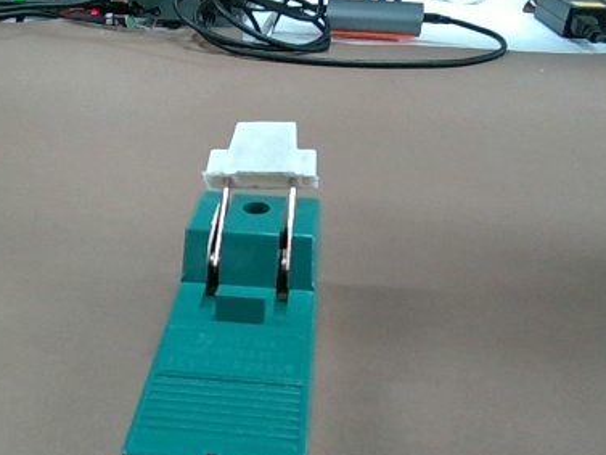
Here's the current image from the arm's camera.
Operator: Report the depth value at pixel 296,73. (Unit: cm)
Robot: Roughly 50.7cm
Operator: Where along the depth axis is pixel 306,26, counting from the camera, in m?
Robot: Roughly 0.640m
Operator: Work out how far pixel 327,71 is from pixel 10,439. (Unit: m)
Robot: Roughly 0.402m
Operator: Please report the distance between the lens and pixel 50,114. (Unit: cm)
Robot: Roughly 40.8cm
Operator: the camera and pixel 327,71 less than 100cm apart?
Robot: Yes
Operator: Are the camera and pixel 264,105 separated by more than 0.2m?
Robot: Yes
